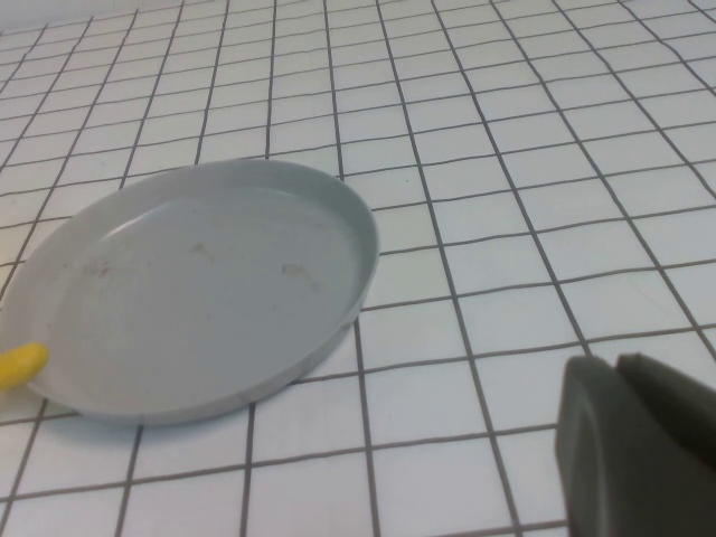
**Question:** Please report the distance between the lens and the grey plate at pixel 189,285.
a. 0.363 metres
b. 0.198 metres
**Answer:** a. 0.363 metres

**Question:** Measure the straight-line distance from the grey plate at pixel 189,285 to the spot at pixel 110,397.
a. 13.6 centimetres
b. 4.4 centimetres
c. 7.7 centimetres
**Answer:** c. 7.7 centimetres

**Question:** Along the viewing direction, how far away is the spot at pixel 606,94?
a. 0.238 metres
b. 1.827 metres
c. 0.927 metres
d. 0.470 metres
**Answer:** d. 0.470 metres

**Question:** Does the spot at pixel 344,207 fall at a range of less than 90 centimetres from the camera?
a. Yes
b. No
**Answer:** a. Yes

